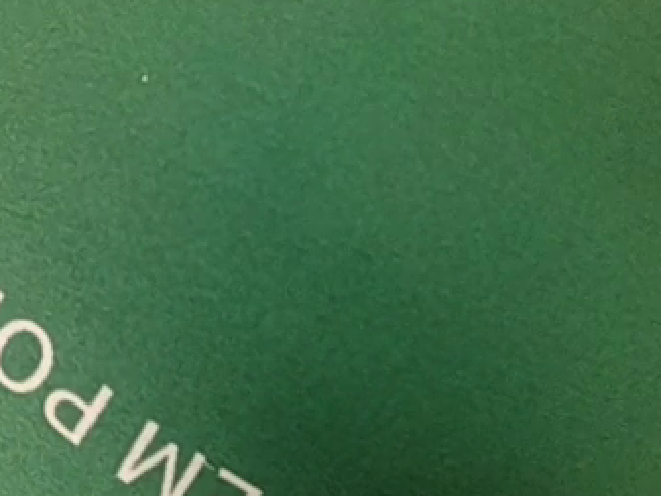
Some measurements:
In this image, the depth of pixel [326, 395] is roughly 8.6 cm.
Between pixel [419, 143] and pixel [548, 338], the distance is 2.8 cm.
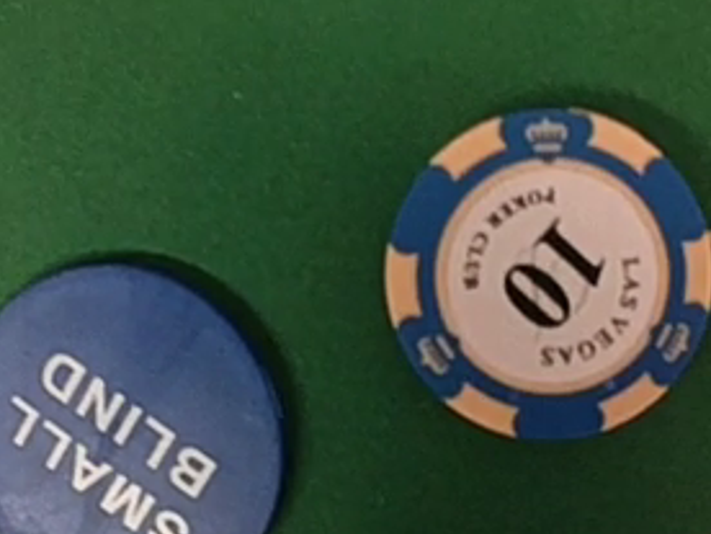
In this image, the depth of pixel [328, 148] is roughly 11.5 cm.
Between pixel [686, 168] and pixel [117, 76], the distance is 7.7 cm.
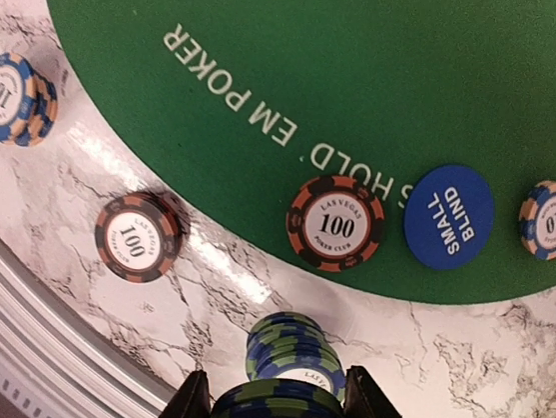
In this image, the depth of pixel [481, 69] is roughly 13.3 cm.
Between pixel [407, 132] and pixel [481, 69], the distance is 5.1 cm.
